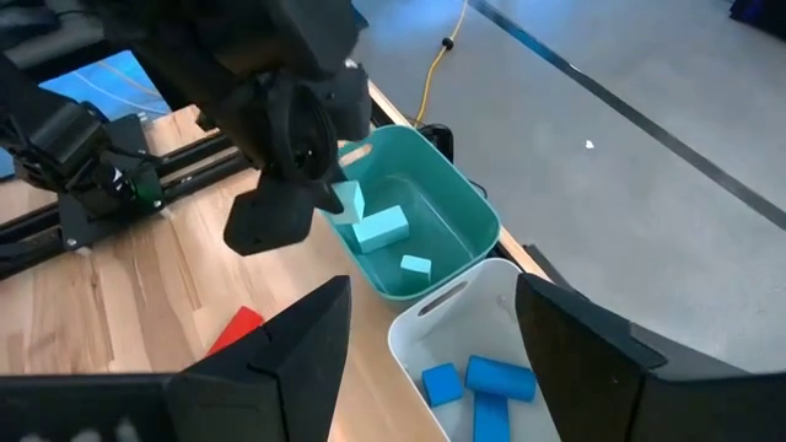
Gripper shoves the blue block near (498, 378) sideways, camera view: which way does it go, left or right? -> right
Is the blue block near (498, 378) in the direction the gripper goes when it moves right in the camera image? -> yes
